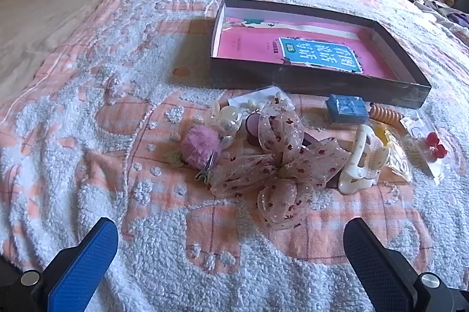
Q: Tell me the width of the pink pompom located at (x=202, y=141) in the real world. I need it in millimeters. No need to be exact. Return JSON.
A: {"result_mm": 37}
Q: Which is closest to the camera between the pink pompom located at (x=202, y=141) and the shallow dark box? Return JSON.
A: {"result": "pink pompom"}
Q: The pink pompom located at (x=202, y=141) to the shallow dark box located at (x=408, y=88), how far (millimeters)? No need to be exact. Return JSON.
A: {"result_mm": 273}
